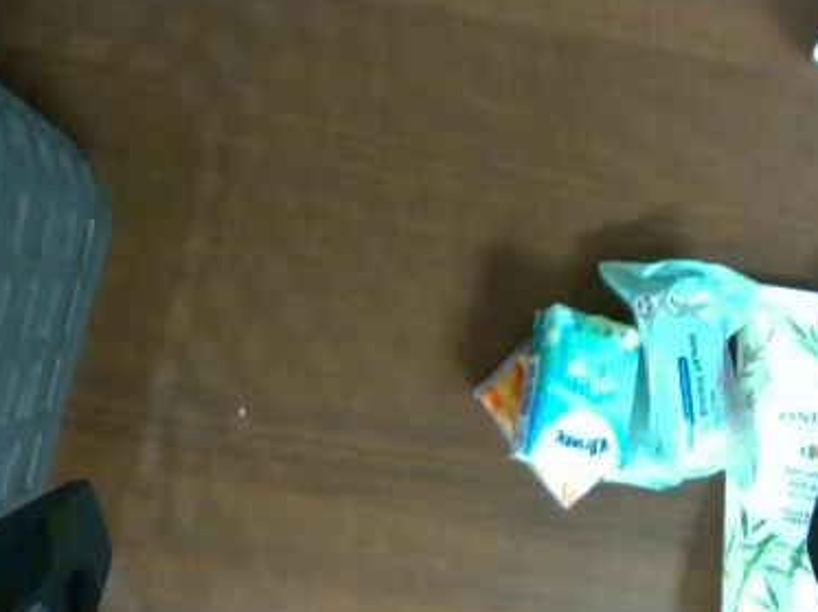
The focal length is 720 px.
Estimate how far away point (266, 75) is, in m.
0.402
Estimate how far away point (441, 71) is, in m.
0.406
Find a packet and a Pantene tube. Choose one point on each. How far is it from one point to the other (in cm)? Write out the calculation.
Packet: pixel (689, 297), depth ≈ 35.7 cm
Pantene tube: pixel (805, 336), depth ≈ 37.2 cm
Gap across the image ≈ 6.9 cm
Depth gap = 37.2 - 35.7 = 1.5 cm
Distance = √(gap across the image² + depth gap²) = √(6.9² + 1.5²) = 7.1 cm
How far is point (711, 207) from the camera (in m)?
0.402
